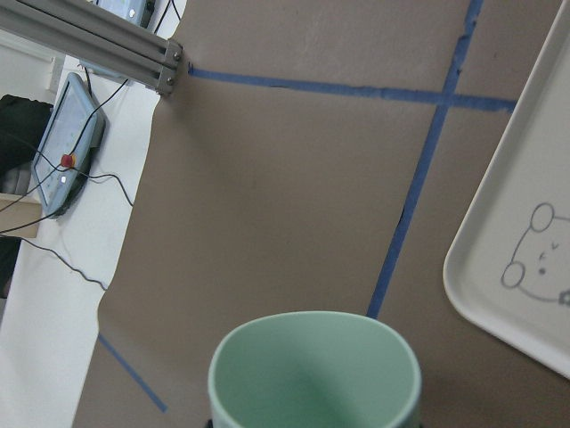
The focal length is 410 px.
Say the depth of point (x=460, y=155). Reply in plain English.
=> Along the camera's viewing axis, point (x=460, y=155) is 12.0 inches out.
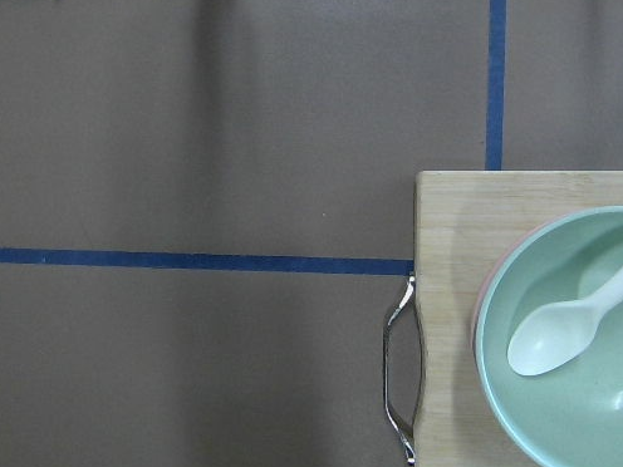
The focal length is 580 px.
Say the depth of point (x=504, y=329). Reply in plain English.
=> Along the camera's viewing axis, point (x=504, y=329) is 12.7 inches out.
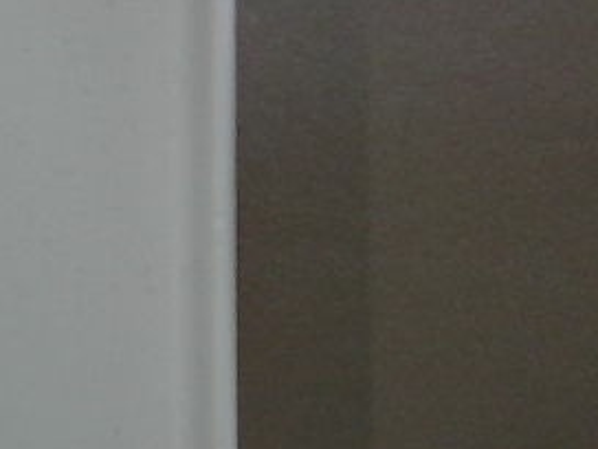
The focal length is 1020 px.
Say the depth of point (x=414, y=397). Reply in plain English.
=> Along the camera's viewing axis, point (x=414, y=397) is 6.2 inches out.
